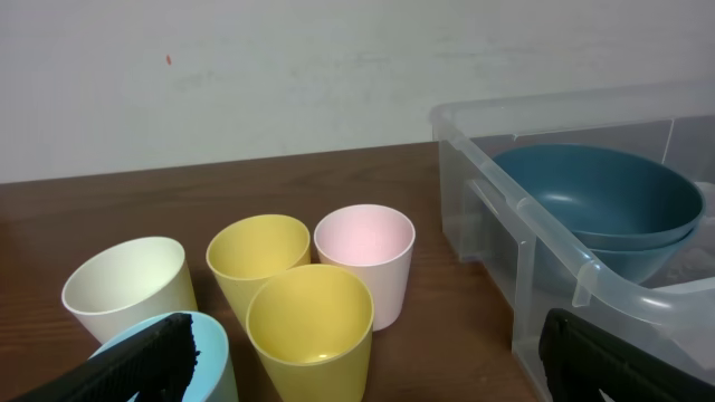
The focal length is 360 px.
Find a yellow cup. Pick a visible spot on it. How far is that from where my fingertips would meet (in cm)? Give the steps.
Where the fingertips would meet: at (356, 330), depth ≈ 9.5 cm
Yellow cup: at (259, 247), depth ≈ 31.3 cm
Ahead = object depth − fingertip depth = 31.3 − 9.5 = 21.8 cm
Right of the fingertips ≈ -8.6 cm
Down from the fingertips ≈ 0.6 cm
Total distance = √(ahead² + right² + down²) = √(21.8² + (-8.6)² + 0.6²) = 23.4 cm
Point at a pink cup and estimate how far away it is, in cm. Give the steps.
Pixel: (365, 232)
Edge pixels: (341, 209), (405, 292)
Size in the image = √((405 − 341)² + (292 − 209)²) = 105 px
Physical size ≈ 8.5 cm
Distance = focal length × physical size ÷ size in the image = 360 × 8.5 ÷ 105 = 29.1 cm
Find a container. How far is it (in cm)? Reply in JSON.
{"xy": [651, 121], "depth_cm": 39.1}
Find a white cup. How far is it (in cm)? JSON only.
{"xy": [127, 286], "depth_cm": 28.2}
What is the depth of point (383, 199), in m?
0.475
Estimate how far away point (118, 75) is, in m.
0.515
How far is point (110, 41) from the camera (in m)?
0.492
